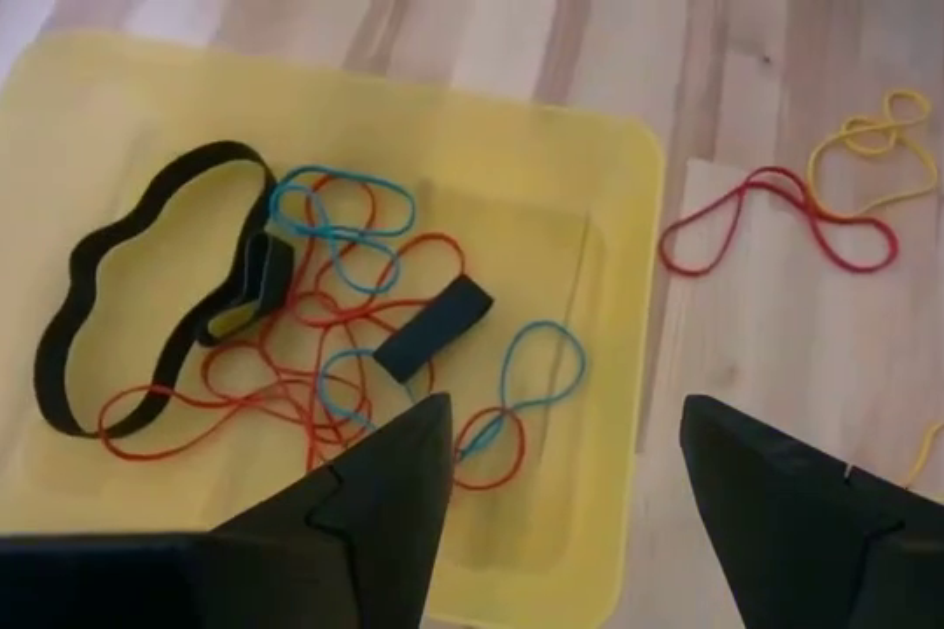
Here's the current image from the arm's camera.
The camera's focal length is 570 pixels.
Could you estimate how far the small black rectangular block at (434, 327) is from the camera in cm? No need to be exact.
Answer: 24
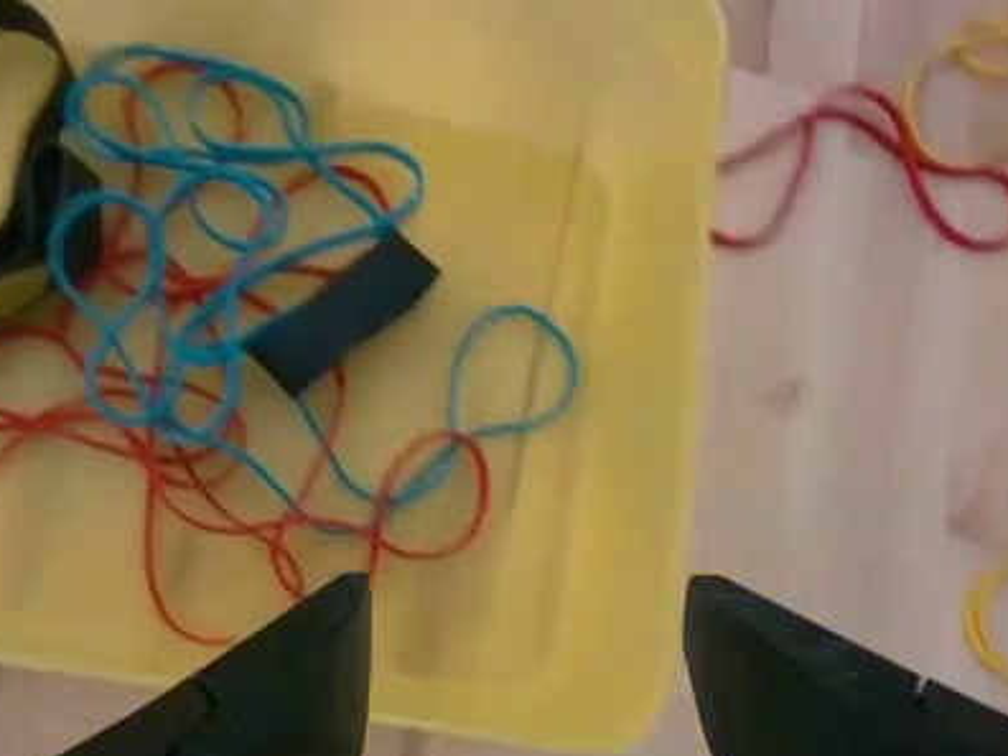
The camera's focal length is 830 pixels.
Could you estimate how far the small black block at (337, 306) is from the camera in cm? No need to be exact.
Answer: 22
